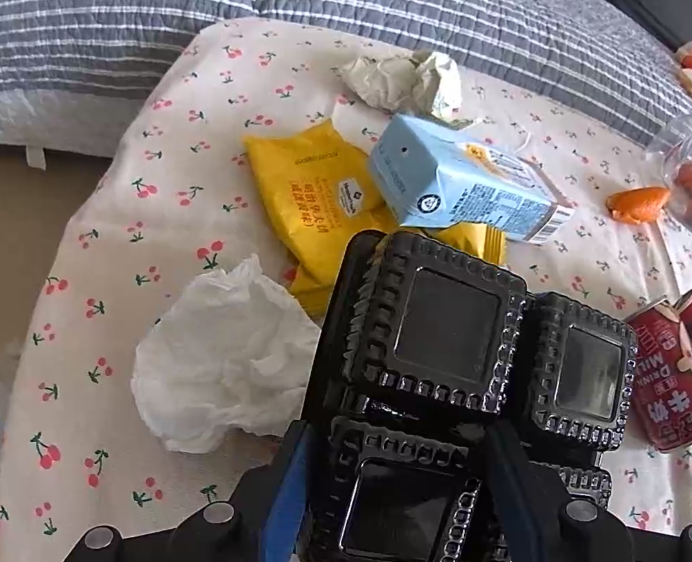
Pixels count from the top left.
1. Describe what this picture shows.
A gripper is at a black compartmented plastic tray over a cherry-print cloth scattered with crumpled white paper, yellow packaging, a light blue carton and a red can.
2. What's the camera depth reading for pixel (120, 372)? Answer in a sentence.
The depth is 6.9 inches.
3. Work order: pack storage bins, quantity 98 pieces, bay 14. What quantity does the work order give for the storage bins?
The work order gives a quantity of 98 pieces.
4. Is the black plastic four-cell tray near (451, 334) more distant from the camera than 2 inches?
Yes
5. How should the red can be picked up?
Grip it gently around its sides and keep it steady in case there is liquid left inside.
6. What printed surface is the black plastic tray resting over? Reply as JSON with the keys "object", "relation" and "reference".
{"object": "black plastic tray", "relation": "on", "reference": "cherry-print cloth"}
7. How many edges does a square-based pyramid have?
A square-based pyramid has eight edges.
